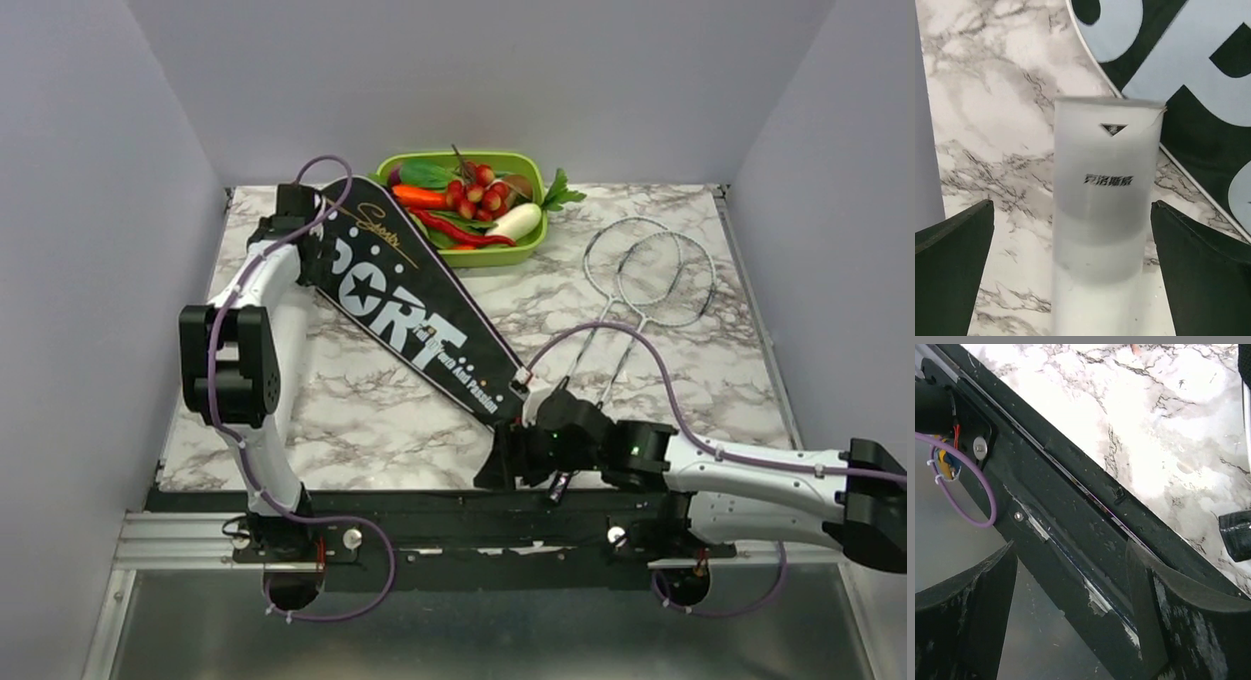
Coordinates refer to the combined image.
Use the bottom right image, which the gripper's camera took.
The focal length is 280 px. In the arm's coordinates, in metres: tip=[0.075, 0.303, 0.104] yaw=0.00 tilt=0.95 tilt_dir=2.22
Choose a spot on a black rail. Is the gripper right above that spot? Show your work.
Black rail: pixel (1087, 526)
Spot straight below the gripper: (1153, 521)
Gap right in the picture ≈ -0.065 m
Gap up in the picture ≈ -0.012 m
Picture right, in the arm's axes = (cos(yaw), sin(yaw)) = (cos(0.00), sin(0.00)) = (1.000, 0.000)
Picture up, in the arm's axes = (-sin(yaw), cos(yaw)) = (0.000, 1.000)
Move = gap right × picture right + gap up × picture up = -0.065 × (1.000, 0.000) + (-0.012) × (0.000, 1.000) = (-0.065, -0.012) m
Target = tip + move = (0.075, 0.303) + (-0.065, -0.012) = (0.010, 0.291) m
Length of the move = √((-0.065)² + (-0.012)²) = 0.066 m
Lined up (within 0.02 m)? 0.066 ≥ 0.02, so no
